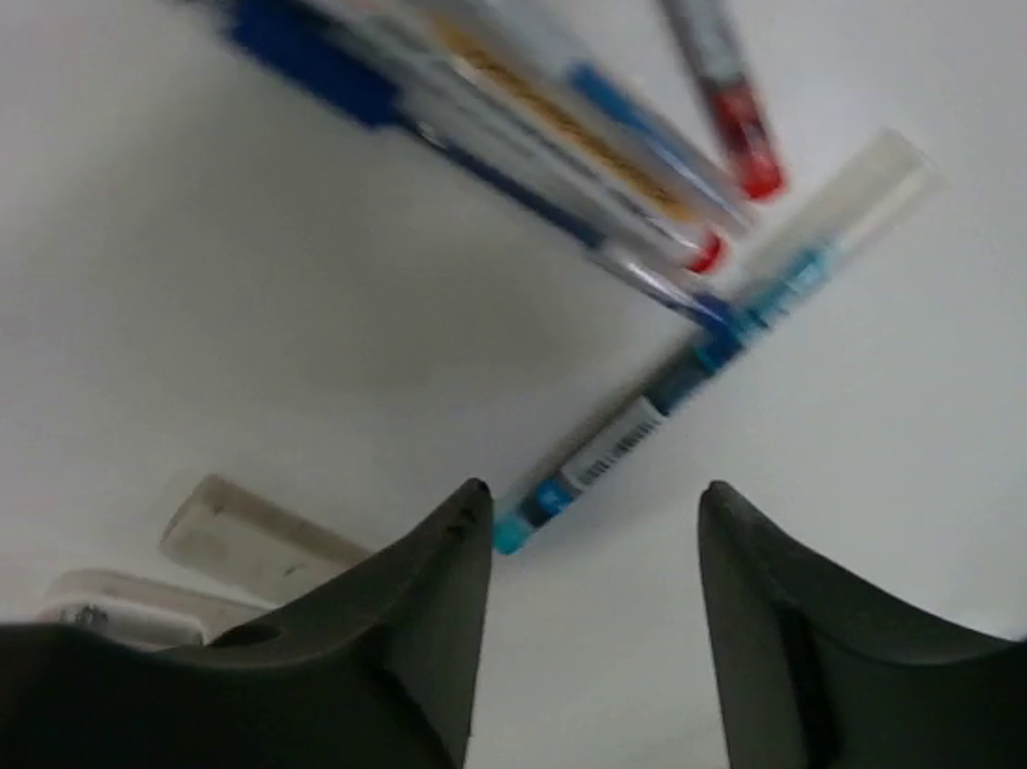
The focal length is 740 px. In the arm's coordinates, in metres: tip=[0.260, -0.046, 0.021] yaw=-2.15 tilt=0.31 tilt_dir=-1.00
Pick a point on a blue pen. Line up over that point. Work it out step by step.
Blue pen: pixel (887, 180)
Spot straight below the gripper: (575, 396)
Offset right in the image ≈ 0.070 m
Offset up in the image ≈ 0.050 m
Image right, in the arm's axes = (cos(yaw), sin(yaw)) = (cos(-2.15), sin(-2.15)) = (-0.547, -0.837)
Image up, in the arm's axes = (-sin(yaw), cos(yaw)) = (0.837, -0.547)
Move = offset right * image right + offset up * image up = 0.070 * (-0.547, -0.837) + 0.050 * (0.837, -0.547) = (0.004, -0.086) m
New position = tip + move = (0.260, -0.046) + (0.004, -0.086) = (0.264, -0.132) m
Distance to move = sqrt(0.004^2 + (-0.086)^2) = 0.086 m
Lined up before moving (within 0.02 m)? 0.086 >= 0.02, so no
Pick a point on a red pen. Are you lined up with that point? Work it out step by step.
Red pen: pixel (704, 30)
Spot straight below the gripper: (575, 396)
Offset right in the image ≈ 0.026 m
Offset up in the image ≈ 0.081 m
Image right, in the arm's axes = (cos(yaw), sin(yaw)) = (cos(-2.15), sin(-2.15)) = (-0.547, -0.837)
Image up, in the arm's axes = (-sin(yaw), cos(yaw)) = (0.837, -0.547)
Move = offset right * image right + offset up * image up = 0.026 * (-0.547, -0.837) + 0.081 * (0.837, -0.547) = (0.054, -0.066) m
New position = tip + move = (0.260, -0.046) + (0.054, -0.066) = (0.314, -0.112) m
Distance to move = sqrt(0.054^2 + (-0.066)^2) = 0.085 m
Lined up (within 0.02 m)? 0.085 >= 0.02, so no
